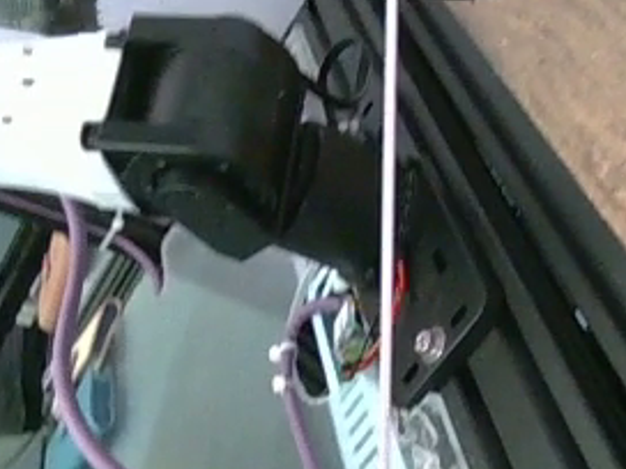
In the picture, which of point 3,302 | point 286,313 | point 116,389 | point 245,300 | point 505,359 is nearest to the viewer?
point 505,359

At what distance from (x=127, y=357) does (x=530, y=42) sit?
493 mm

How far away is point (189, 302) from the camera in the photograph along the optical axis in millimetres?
691

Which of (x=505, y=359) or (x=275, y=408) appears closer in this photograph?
(x=505, y=359)

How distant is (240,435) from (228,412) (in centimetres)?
3.1

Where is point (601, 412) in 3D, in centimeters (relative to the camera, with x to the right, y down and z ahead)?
(9.9, 6.1, 29.9)

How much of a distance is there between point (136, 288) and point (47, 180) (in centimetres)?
46.2

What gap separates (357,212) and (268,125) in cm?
6.6

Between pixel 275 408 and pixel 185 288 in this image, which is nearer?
pixel 275 408

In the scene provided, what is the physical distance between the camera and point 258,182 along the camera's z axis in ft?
1.199

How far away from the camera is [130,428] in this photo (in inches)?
28.12

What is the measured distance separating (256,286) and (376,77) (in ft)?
0.531

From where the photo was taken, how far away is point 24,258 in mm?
1306

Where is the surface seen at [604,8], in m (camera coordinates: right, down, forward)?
(0.122, -0.095, 0.372)

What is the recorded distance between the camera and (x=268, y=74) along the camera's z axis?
37.3 centimetres

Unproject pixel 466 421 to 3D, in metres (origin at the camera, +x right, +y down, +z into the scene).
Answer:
(0.061, 0.075, 0.353)

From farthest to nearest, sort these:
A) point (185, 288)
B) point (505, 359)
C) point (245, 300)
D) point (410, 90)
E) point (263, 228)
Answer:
point (185, 288)
point (245, 300)
point (410, 90)
point (263, 228)
point (505, 359)

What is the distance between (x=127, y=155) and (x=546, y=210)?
16.8cm

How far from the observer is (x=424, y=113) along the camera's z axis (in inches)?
18.31

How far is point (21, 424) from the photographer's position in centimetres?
140.9

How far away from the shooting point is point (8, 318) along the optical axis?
4.279ft

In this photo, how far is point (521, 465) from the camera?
1.044 feet

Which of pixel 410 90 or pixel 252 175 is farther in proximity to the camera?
pixel 410 90
